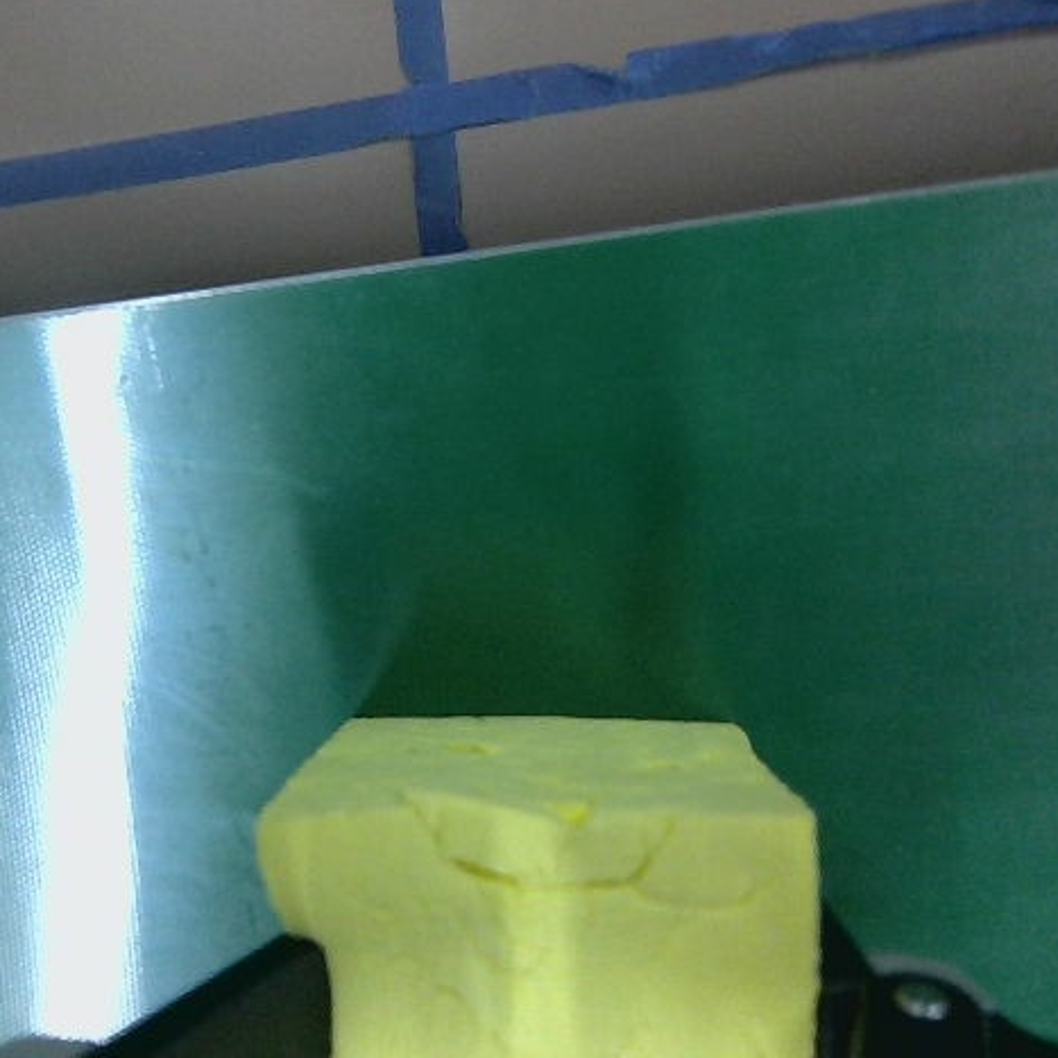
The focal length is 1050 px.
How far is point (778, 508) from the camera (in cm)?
15.9
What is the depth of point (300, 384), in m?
0.165
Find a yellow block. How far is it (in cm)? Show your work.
Position in the image: (542, 891)
Edge pixels: (266, 886), (818, 886)
Size in the image = 818 - 266 = 552 px
Physical size ≈ 6.4 cm
Distance from the camera = focal length * physical size / size in the image = 1050 * 6.4 / 552 = 12.2 cm
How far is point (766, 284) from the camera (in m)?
0.154
